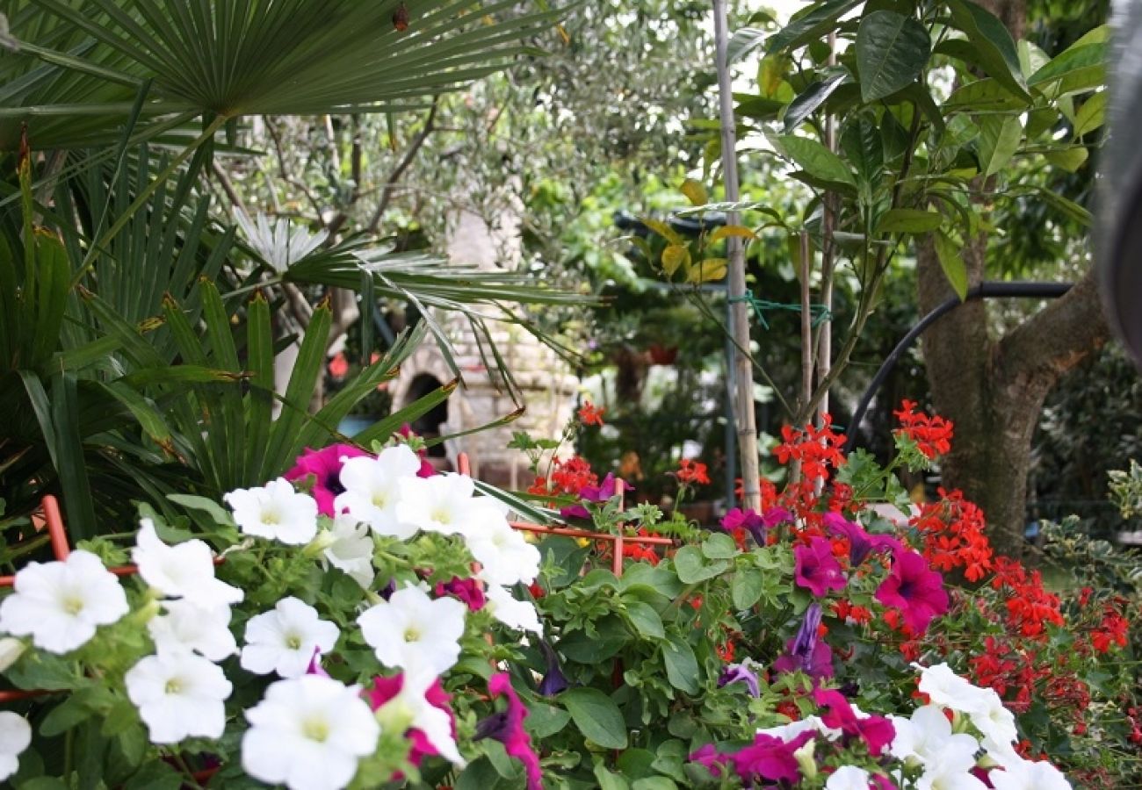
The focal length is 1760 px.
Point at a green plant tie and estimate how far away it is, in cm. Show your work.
Pixel: (783, 306)
Endpoints: (730, 302), (832, 316)
Apparent size = sqrt((832 - 730)**2 + (316 - 302)**2) = 103 px
Physical size ~ 17.1 cm
Depth = focal length * physical size / apparent size = 1760 * 17.1 / 103 = 292.2 cm
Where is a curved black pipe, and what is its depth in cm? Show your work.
Pixel: (936, 316)
Endpoints: (844, 451), (1068, 282)
Apparent size = sqrt((1068 - 844)**2 + (451 - 282)**2) = 281 px
Physical size ~ 53.4 cm
Depth = focal length * physical size / apparent size = 1760 * 53.4 / 281 = 334.5 cm
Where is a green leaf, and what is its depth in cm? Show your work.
Pixel: (890, 53)
Endpoints: (871, 101), (903, 16)
Apparent size = sqrt((903 - 871)**2 + (101 - 16)**2) = 91 px
Physical size ~ 12.7 cm
Depth = focal length * physical size / apparent size = 1760 * 12.7 / 91 = 245.6 cm
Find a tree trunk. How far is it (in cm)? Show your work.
Pixel: (1000, 387)
Endpoints: (986, 239), (997, 549)
Apparent size = sqrt((997 - 986)**2 + (549 - 239)**2) = 310 px
Physical size ~ 68.2 cm
Depth = focal length * physical size / apparent size = 1760 * 68.2 / 310 = 387.2 cm
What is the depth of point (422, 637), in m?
1.85
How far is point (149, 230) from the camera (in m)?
2.72
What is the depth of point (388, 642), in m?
1.84
